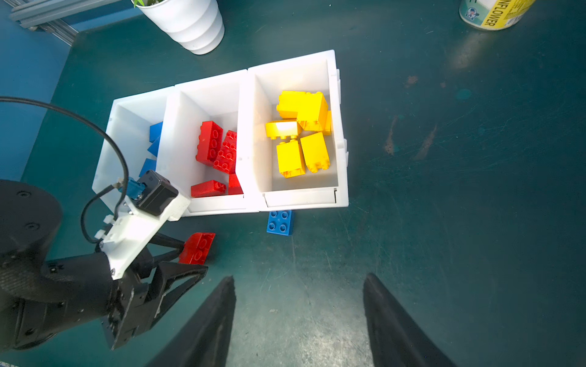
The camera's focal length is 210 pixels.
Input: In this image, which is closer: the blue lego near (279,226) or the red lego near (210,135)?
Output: The blue lego is closer to the camera.
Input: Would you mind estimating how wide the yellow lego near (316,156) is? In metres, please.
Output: Looks like 0.032 m.
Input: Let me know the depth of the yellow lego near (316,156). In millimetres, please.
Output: Its depth is about 282 mm.
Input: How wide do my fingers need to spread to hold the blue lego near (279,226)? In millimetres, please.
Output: I'd estimate 34 mm.
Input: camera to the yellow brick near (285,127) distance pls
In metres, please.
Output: Roughly 0.302 m.
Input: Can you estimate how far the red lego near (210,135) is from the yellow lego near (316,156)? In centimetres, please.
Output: About 17.6 cm apart.
